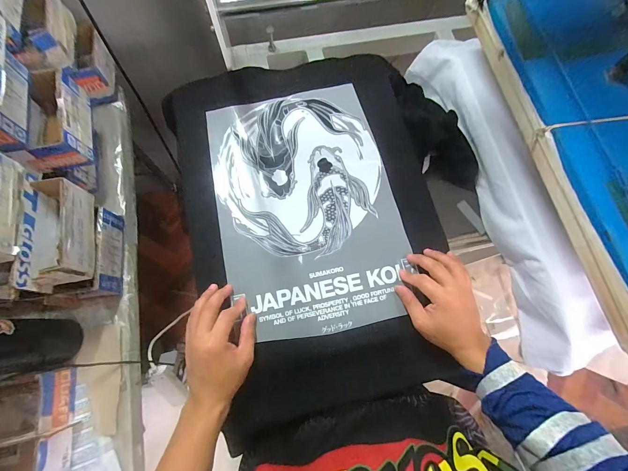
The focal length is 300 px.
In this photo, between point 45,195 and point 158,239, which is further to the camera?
point 158,239

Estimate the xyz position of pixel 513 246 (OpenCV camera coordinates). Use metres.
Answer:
(0.363, 0.020, 0.536)

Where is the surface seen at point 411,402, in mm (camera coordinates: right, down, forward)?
(135, 231, 409)

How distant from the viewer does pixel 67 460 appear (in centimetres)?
48.5

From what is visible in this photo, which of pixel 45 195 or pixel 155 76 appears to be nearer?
pixel 45 195

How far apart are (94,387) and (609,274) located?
2.671 ft

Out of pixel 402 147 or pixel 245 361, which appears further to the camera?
pixel 402 147

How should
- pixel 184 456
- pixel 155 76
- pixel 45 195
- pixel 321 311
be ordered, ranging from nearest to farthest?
pixel 184 456 < pixel 321 311 < pixel 45 195 < pixel 155 76

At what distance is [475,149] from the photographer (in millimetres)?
594

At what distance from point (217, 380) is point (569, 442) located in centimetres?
38.8

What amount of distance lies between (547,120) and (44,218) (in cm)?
79.0

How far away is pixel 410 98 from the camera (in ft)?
2.121

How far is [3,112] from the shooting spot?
0.440 meters

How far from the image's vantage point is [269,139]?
52.3cm

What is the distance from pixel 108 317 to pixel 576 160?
803 mm

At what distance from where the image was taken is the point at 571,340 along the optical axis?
1.521 ft

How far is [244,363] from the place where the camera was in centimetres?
39.7

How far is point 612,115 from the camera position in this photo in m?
0.406

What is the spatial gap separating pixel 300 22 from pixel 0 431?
1.141m

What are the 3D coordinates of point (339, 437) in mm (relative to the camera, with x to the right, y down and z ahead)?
(30, 236, 345)

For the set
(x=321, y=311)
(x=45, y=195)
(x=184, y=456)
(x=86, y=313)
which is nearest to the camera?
(x=184, y=456)

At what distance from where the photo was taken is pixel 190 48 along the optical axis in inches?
33.82

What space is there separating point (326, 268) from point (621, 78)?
1.661ft
